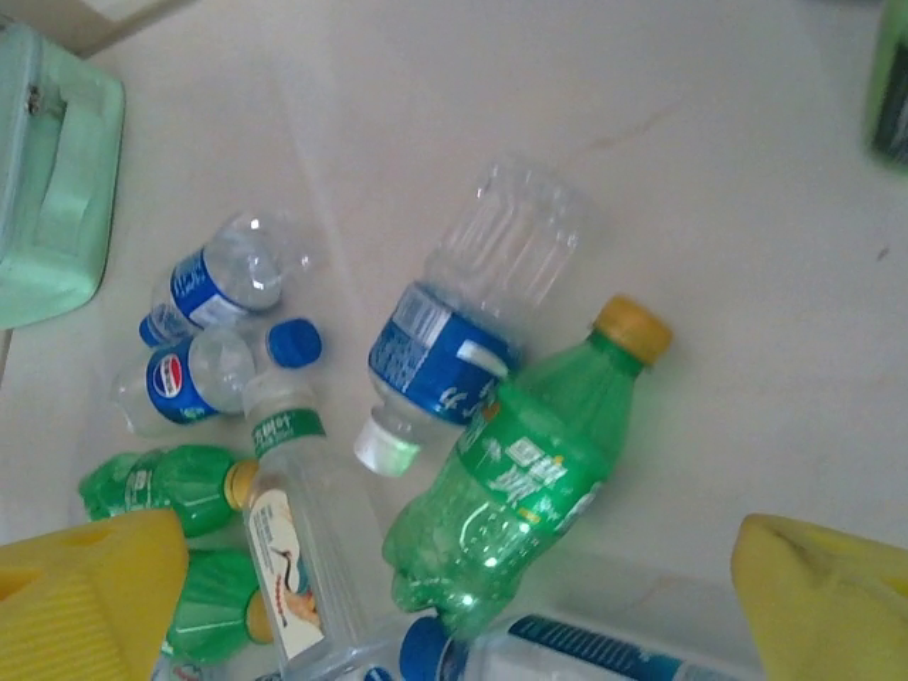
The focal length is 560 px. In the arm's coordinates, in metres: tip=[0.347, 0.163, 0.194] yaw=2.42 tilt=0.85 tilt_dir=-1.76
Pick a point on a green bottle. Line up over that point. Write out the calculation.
Green bottle: at (531, 461)
Spot straight below the gripper: (661, 501)
Gap right in the image: about -0.034 m
Gap up in the image: about 0.016 m
Image right, in the arm's axes = (cos(yaw), sin(yaw)) = (cos(2.42), sin(2.42)) = (-0.751, 0.661)
Image up, in the arm's axes = (-sin(yaw), cos(yaw)) = (-0.661, -0.751)
Move = gap right * image right + gap up * image up = -0.034 * (-0.751, 0.661) + 0.016 * (-0.661, -0.751) = (0.015, -0.034) m
New position = tip + move = (0.347, 0.163) + (0.015, -0.034) = (0.362, 0.129) m
Distance to move = sqrt(0.015^2 + (-0.034)^2) = 0.037 m
Already lined up (within 0.02 m)? 0.037 >= 0.02, so no
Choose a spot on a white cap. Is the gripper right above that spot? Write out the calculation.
White cap: at (383, 453)
Spot straight below the gripper: (661, 501)
Gap right in the image: about -0.118 m
Gap up in the image: about 0.022 m
Image right, in the arm's axes = (cos(yaw), sin(yaw)) = (cos(2.42), sin(2.42)) = (-0.751, 0.661)
Image up, in the arm's axes = (-sin(yaw), cos(yaw)) = (-0.661, -0.751)
Move = gap right * image right + gap up * image up = -0.118 * (-0.751, 0.661) + 0.022 * (-0.661, -0.751) = (0.074, -0.095) m
New position = tip + move = (0.347, 0.163) + (0.074, -0.095) = (0.421, 0.068) m
Distance to move = sqrt(0.074^2 + (-0.095)^2) = 0.120 m
Lined up (within 0.02 m)? 0.120 >= 0.02, so no
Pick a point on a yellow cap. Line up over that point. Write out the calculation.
Yellow cap: at (626, 322)
Spot straight below the gripper: (661, 501)
Gap right in the image: about 0.001 m
Gap up in the image: about 0.069 m
Image right, in the arm's axes = (cos(yaw), sin(yaw)) = (cos(2.42), sin(2.42)) = (-0.751, 0.661)
Image up, in the arm's axes = (-sin(yaw), cos(yaw)) = (-0.661, -0.751)
Move = gap right * image right + gap up * image up = 0.001 * (-0.751, 0.661) + 0.069 * (-0.661, -0.751) = (-0.046, -0.051) m
New position = tip + move = (0.347, 0.163) + (-0.046, -0.051) = (0.301, 0.112) m
Distance to move = sqrt((-0.046)^2 + (-0.051)^2) = 0.069 m
Already lined up (within 0.02 m)? 0.069 >= 0.02, so no
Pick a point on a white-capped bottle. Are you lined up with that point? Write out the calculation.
White-capped bottle: at (451, 336)
Spot straight below the gripper: (661, 501)
Gap right in the image: about -0.070 m
Gap up in the image: about 0.069 m
Image right, in the arm's axes = (cos(yaw), sin(yaw)) = (cos(2.42), sin(2.42)) = (-0.751, 0.661)
Image up, in the arm's axes = (-sin(yaw), cos(yaw)) = (-0.661, -0.751)
Move = gap right * image right + gap up * image up = -0.070 * (-0.751, 0.661) + 0.069 * (-0.661, -0.751) = (0.007, -0.098) m
New position = tip + move = (0.347, 0.163) + (0.007, -0.098) = (0.354, 0.065) m
Distance to move = sqrt(0.007^2 + (-0.098)^2) = 0.098 m
Lined up (within 0.02 m)? 0.098 >= 0.02, so no
